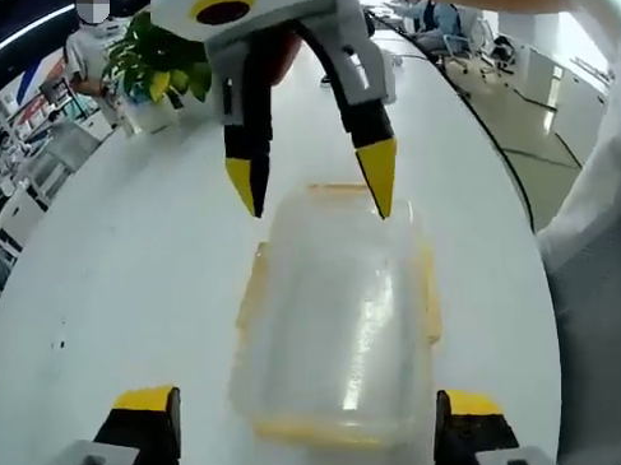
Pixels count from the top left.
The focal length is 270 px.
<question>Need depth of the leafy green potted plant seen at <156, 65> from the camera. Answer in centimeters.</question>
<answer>40.3cm</answer>
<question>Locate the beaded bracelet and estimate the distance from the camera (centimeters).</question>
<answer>Not visible</answer>
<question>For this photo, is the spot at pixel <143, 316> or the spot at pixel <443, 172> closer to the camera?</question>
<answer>The spot at pixel <143, 316></answer>
